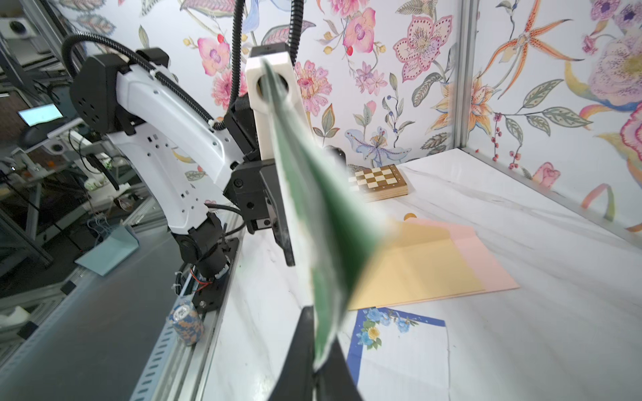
[request] farther from camera: point x=198, y=86 or point x=568, y=388?
[A] point x=568, y=388
[B] point x=198, y=86
[reply] B
[request] Between point x=244, y=343 and point x=568, y=388, what's the distance?
[A] 0.427 meters
[B] 0.206 meters
[C] 0.048 meters
[D] 0.099 meters
[reply] A
[request] Is the separation between point x=93, y=207 and the camera under 2 meters?
[A] Yes
[B] No
[reply] A
